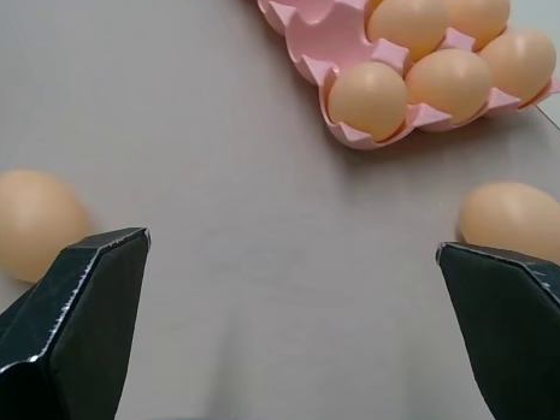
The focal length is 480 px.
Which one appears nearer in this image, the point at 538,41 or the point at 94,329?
the point at 94,329

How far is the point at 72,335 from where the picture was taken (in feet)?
0.197

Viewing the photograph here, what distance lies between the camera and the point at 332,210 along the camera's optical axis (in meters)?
0.220

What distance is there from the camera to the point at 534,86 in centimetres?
25.2

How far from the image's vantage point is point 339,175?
235 mm

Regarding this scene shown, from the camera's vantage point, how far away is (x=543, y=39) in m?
0.248

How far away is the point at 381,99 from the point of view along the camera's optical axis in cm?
21.6

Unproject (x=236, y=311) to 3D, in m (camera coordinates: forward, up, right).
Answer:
(0.185, -0.039, -0.017)

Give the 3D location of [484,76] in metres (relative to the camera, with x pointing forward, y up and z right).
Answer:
(0.233, 0.064, 0.098)

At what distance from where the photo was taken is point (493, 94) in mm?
247

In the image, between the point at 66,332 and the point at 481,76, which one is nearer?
the point at 66,332

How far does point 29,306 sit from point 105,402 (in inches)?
0.80

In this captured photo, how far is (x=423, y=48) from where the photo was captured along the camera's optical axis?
255 mm

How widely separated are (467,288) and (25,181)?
157mm

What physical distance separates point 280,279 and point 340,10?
0.501 ft

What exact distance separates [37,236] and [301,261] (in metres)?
0.103

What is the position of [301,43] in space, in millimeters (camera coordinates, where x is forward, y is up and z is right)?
(258, 89, 11)

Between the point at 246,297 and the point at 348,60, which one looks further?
the point at 348,60

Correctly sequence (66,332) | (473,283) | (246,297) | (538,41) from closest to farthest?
(66,332)
(473,283)
(246,297)
(538,41)

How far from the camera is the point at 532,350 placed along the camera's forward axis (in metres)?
0.073

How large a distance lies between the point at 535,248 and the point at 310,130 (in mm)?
119

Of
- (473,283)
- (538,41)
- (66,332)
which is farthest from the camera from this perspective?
(538,41)

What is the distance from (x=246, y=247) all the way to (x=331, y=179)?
0.057 metres
